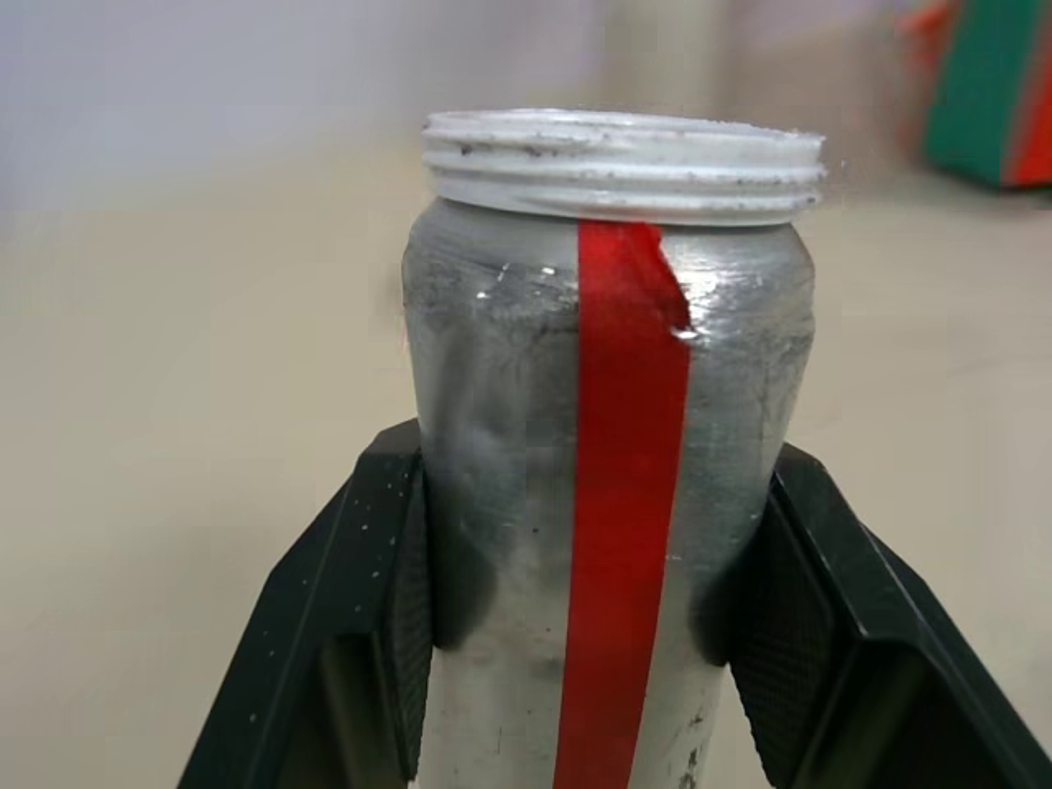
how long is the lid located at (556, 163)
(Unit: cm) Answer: 3.9 centimeters
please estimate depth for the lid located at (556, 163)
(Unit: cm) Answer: 5.8 centimeters
